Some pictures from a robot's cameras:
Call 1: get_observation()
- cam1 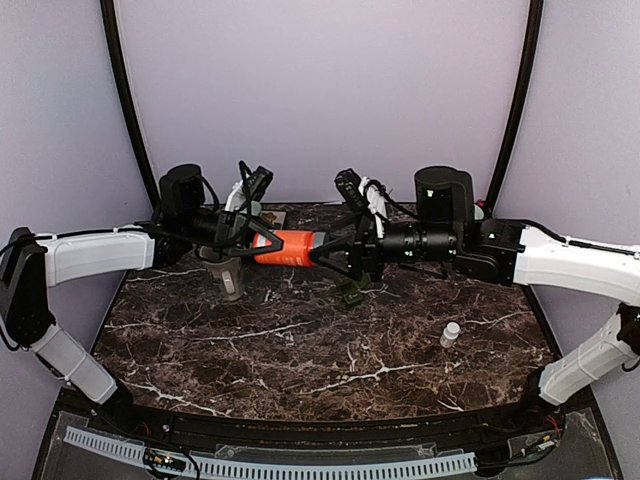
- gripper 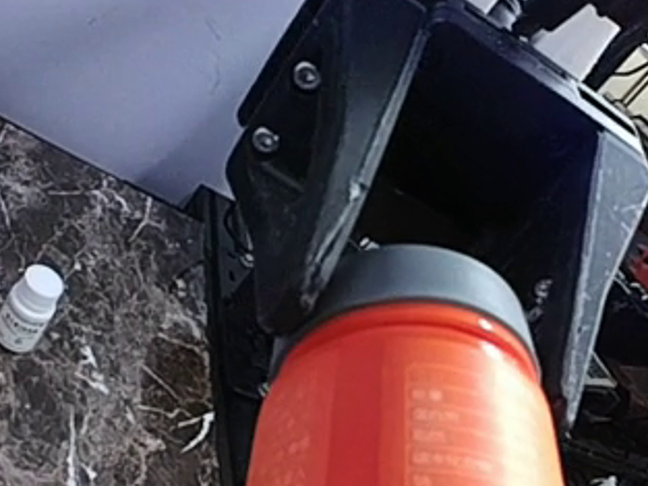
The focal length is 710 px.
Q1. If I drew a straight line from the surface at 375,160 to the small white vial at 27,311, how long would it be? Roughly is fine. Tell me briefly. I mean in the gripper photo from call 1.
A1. Straight line: 375 mm.

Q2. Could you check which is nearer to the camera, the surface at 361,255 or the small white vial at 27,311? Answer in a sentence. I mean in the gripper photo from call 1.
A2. The surface at 361,255 sits closer.

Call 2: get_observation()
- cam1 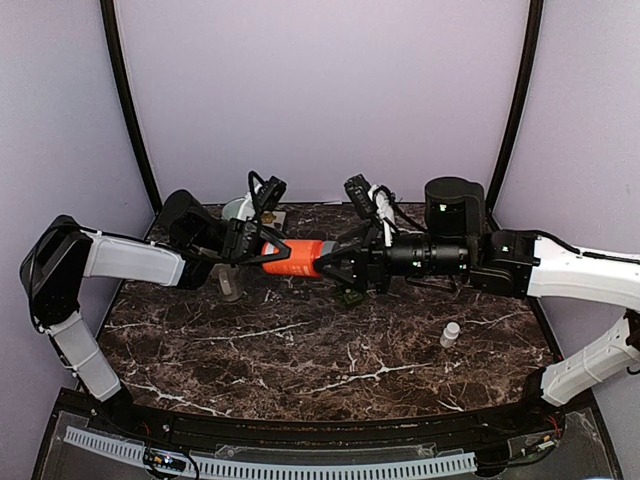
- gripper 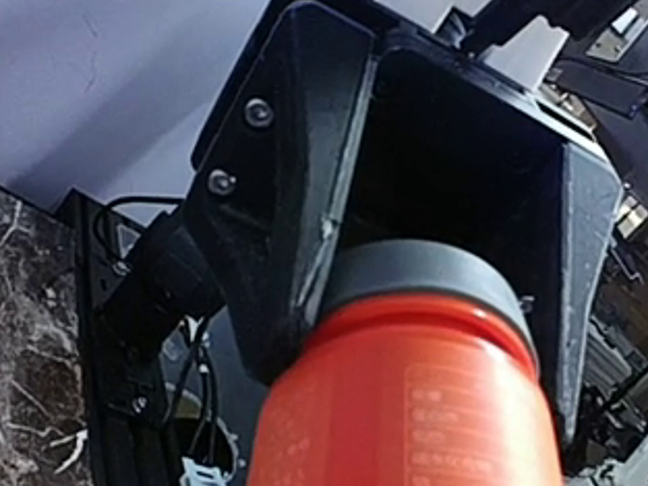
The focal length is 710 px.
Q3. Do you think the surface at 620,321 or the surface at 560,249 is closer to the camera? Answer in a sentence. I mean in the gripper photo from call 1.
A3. The surface at 560,249 is nearer.

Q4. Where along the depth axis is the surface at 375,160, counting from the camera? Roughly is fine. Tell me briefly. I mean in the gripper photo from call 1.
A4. Looks like 132 mm.

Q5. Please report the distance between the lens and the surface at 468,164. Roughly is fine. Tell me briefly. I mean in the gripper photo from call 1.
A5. Roughly 187 mm.

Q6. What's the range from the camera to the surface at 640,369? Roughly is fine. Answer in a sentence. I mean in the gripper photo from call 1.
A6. It's about 3519 mm away.

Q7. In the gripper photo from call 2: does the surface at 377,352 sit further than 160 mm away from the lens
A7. no

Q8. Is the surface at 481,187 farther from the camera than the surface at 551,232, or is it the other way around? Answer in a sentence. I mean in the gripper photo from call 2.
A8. That would be the surface at 481,187.

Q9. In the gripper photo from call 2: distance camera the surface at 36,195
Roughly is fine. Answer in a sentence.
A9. The depth is 746 mm.

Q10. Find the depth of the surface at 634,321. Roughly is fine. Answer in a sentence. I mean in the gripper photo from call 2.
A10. The surface at 634,321 sits about 4938 mm away.

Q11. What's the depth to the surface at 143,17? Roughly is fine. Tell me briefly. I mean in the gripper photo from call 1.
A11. Somewhere near 690 mm.

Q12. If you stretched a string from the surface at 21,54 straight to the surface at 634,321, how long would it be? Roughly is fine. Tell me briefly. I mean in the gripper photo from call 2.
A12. Somewhere around 5081 mm.

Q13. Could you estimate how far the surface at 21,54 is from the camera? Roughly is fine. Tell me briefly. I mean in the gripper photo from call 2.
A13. Roughly 653 mm from the viewpoint.

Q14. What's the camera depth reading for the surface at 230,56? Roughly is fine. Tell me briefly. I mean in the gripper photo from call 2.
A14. Roughly 726 mm from the viewpoint.

